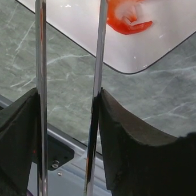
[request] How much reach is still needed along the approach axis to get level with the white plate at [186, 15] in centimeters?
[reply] 7.4 cm along the approach axis.
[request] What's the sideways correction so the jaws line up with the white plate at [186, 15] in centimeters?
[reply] That's 9.9 cm to the right.
